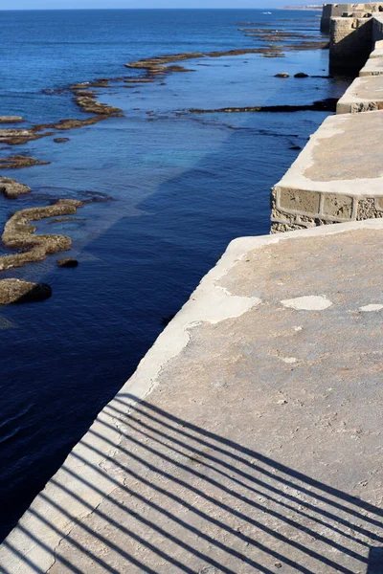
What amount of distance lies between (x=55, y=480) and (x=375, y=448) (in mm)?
1949

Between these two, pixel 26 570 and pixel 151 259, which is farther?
pixel 151 259

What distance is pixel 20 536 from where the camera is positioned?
383cm

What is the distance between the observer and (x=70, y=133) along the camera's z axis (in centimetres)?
2658

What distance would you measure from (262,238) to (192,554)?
479cm

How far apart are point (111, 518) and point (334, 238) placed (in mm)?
4690

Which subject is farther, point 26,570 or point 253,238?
point 253,238

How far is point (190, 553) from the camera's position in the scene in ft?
11.9

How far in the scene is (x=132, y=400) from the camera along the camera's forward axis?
490cm

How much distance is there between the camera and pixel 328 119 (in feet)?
42.8

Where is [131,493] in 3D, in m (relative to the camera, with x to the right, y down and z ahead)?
(-0.35, 1.19, 4.07)

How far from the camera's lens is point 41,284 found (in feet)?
39.2

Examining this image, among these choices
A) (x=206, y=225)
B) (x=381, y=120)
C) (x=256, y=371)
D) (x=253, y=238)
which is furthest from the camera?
(x=206, y=225)

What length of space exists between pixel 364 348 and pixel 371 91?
1140 centimetres

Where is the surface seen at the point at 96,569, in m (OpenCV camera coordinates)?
(-0.48, 1.44, 3.57)

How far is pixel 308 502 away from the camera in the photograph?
390 centimetres

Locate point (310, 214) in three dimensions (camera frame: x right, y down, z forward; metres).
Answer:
(1.44, -0.88, 8.50)

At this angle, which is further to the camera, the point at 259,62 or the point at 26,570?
the point at 259,62

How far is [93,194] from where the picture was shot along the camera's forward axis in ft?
58.7

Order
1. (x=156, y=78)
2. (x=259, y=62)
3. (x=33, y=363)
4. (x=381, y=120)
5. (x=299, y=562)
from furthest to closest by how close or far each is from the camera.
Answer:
(x=259, y=62), (x=156, y=78), (x=381, y=120), (x=33, y=363), (x=299, y=562)

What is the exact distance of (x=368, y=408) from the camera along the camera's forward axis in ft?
15.3

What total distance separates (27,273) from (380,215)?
23.2 ft

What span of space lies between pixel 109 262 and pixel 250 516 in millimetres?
10024
